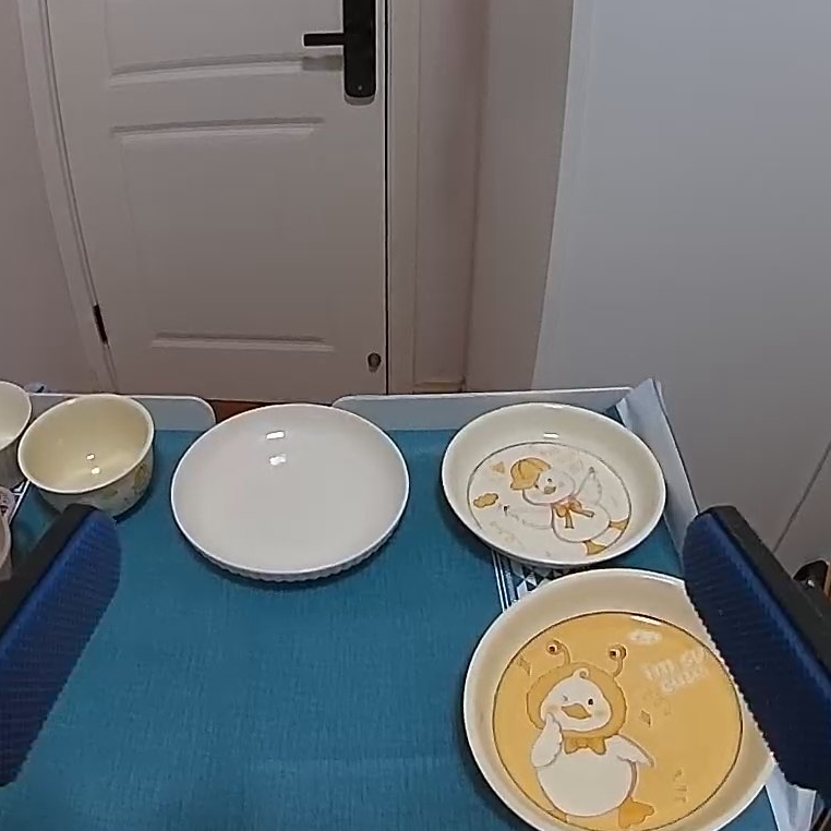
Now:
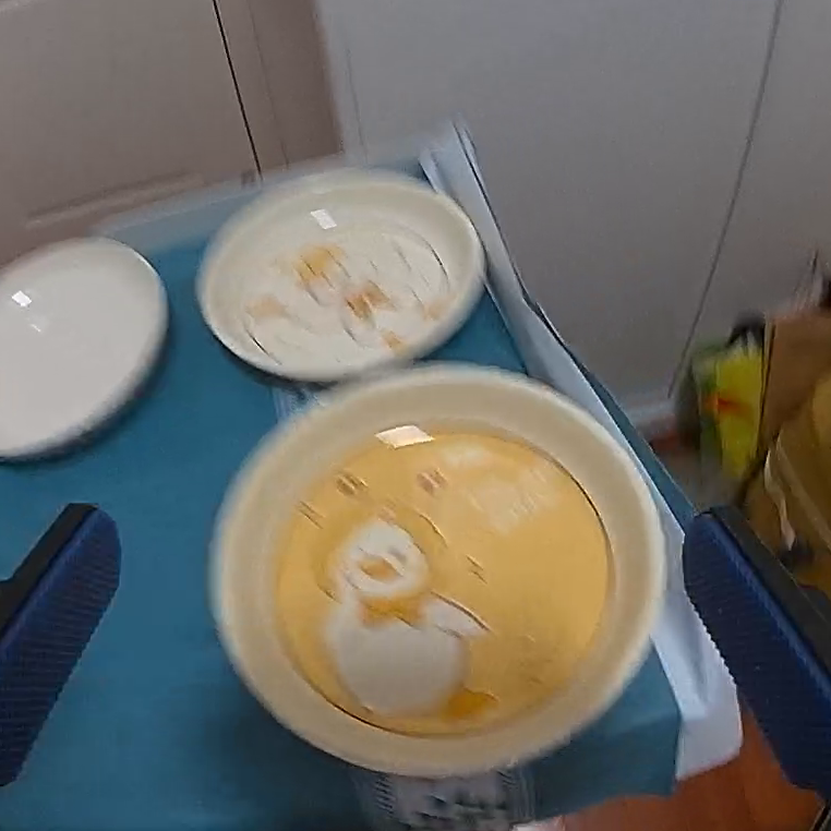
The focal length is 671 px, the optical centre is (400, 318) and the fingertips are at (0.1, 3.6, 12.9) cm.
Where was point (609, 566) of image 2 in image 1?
[740, 727]
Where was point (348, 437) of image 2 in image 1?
[561, 613]
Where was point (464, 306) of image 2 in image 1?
[644, 527]
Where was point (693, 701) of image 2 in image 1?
[785, 823]
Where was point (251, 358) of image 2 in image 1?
[483, 536]
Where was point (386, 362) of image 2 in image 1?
[583, 559]
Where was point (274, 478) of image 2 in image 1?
[504, 635]
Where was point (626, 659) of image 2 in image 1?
[746, 793]
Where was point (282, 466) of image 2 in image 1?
[511, 627]
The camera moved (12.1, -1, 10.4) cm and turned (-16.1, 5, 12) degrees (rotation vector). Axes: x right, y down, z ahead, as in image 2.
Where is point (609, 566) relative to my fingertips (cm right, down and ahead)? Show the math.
Same point in image 1: (740, 727)
Lens distortion: too large to triangulate
Estimated depth ≈ 28.9 cm
Right of the camera ≈ 9.8 cm
Down from the camera ≈ 11.7 cm
Offset = (right, down, depth) - fingertips = (9.8, 11.7, 28.9) - (0.1, 3.6, 12.9) = (9.7, 8.1, 16.0) cm
If I closed now, would that point be between the fingertips? no
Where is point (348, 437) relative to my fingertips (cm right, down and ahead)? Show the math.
Same point in image 1: (561, 613)
Lens distortion: too large to triangulate
Estimated depth ≈ 34.0 cm
Right of the camera = (x - centre x) × depth / focal length = (348 - 400) × 34.0 / 671 = -2.6 cm
Down from the camera = (y - centre y) × depth / focal length = (437 - 318) × 34.0 / 671 = 6.0 cm
Offset = (right, down, depth) - fingertips = (-2.6, 6.0, 34.0) - (0.1, 3.6, 12.9) = (-2.7, 2.4, 21.1) cm
If I closed now, would that point be between the fingertips? no
